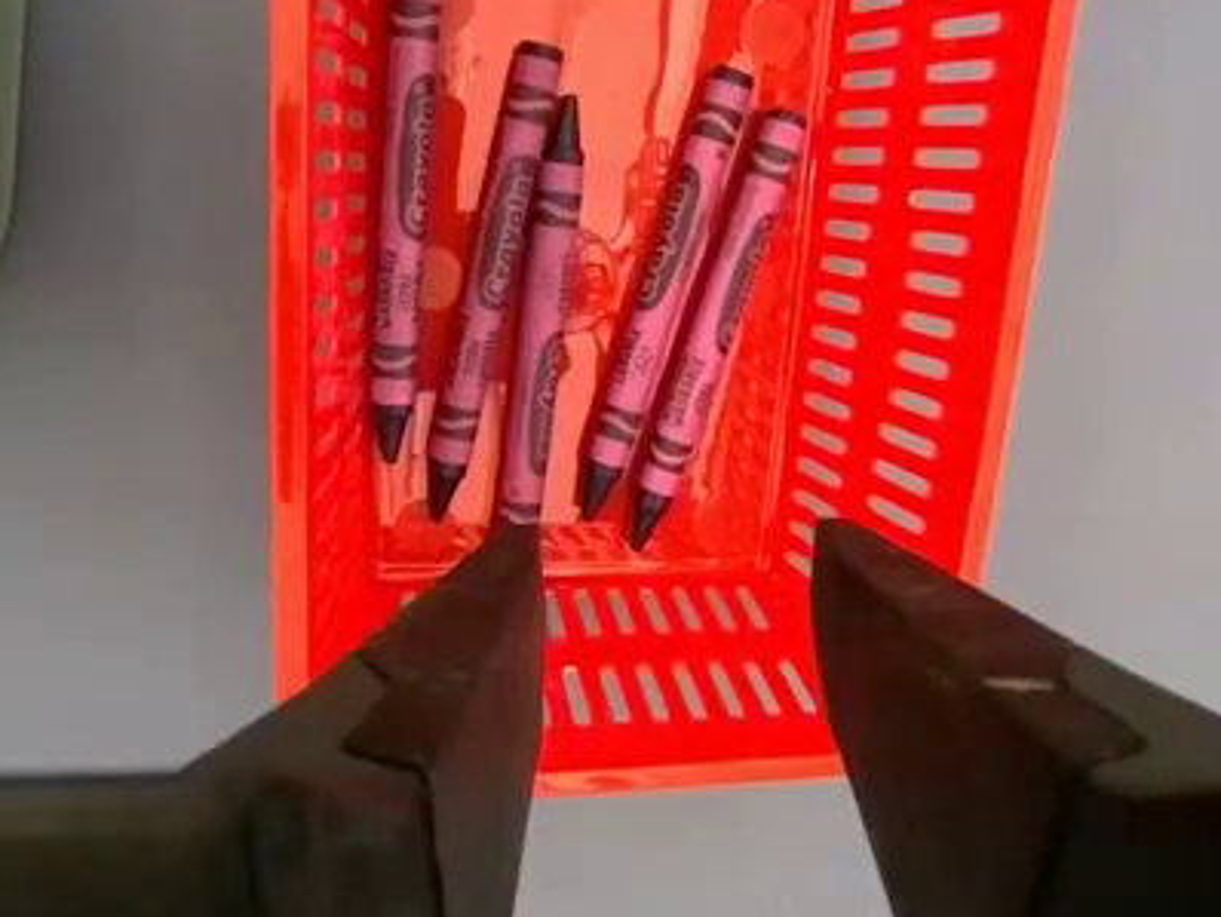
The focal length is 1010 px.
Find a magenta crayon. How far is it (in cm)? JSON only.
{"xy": [538, 59], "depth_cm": 17.8}
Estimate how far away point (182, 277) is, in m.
0.183
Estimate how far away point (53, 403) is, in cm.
18.3
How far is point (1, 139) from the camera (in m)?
0.155
